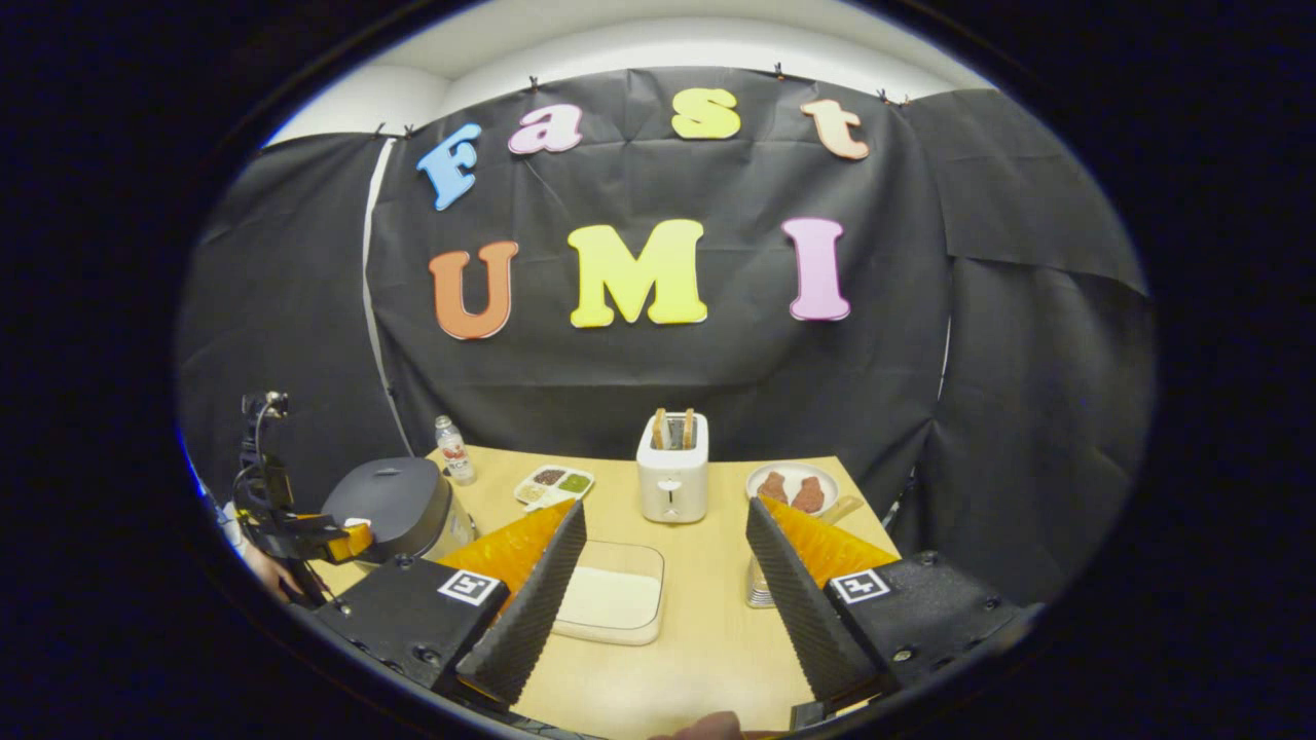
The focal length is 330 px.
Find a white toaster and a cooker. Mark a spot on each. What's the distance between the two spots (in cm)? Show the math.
White toaster: pixel (672, 468), depth ≈ 53.8 cm
Cooker: pixel (396, 506), depth ≈ 32.3 cm
Gap across the image ≈ 40.1 cm
Depth gap = 53.8 - 32.3 = 21.5 cm
Total distance = √(gap across the image² + depth gap²) = √(40.1² + 21.5²) = 45.5 cm
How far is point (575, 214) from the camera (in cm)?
79.7
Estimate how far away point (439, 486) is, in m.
0.405
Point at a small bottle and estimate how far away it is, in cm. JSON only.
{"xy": [453, 450], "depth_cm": 64.2}
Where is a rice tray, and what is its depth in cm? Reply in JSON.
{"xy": [613, 596], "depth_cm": 37.9}
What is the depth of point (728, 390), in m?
0.878
